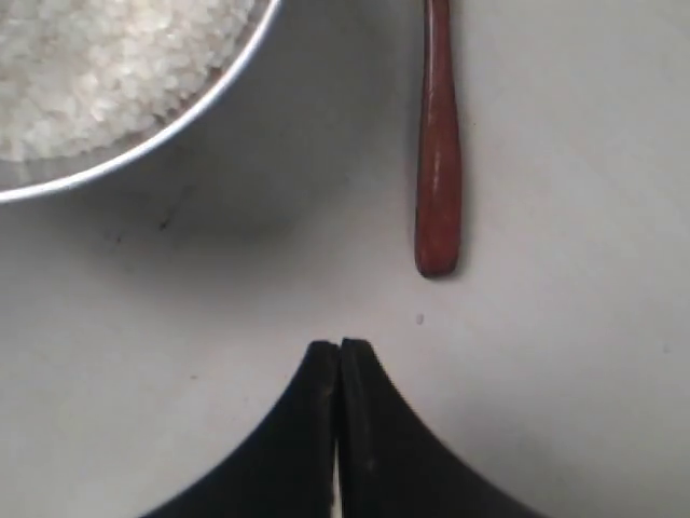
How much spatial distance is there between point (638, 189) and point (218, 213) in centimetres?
15.5

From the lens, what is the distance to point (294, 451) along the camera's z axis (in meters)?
0.074

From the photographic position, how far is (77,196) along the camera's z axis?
16.8 centimetres

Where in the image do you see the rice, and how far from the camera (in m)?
(97, 66), 0.129 m

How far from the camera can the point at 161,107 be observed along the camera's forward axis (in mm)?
133

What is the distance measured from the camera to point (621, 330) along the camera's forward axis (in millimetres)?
207

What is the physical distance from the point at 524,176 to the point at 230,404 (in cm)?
13.2

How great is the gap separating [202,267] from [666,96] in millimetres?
180

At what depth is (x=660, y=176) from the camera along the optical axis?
203 millimetres

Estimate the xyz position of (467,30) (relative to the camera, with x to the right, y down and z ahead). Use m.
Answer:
(0.043, -0.071, 0.185)

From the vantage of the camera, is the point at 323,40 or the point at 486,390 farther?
the point at 486,390

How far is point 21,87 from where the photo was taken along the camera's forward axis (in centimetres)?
12.7

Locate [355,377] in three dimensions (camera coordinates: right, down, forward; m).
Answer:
(0.002, 0.026, 0.097)

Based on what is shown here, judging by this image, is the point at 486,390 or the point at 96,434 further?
the point at 486,390

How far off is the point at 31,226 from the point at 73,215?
13 millimetres

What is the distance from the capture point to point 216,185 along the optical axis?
17.5cm

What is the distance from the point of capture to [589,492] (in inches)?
8.39
